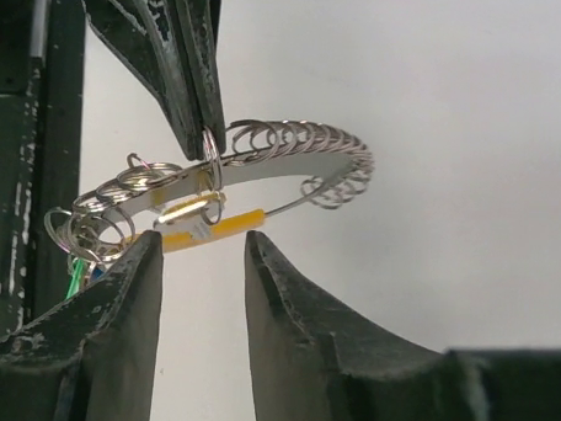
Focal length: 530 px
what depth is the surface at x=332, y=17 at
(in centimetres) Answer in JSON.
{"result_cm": 57.8}
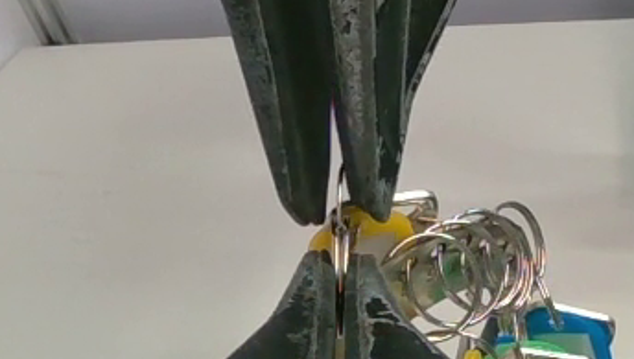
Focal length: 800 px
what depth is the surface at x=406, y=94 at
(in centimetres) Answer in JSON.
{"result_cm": 15.5}
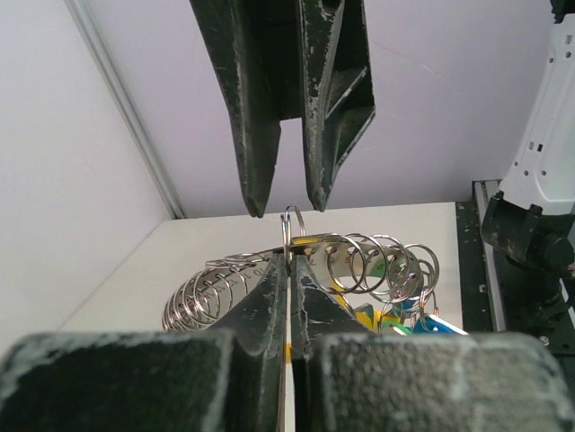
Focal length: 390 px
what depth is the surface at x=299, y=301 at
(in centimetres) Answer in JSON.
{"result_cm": 9.8}
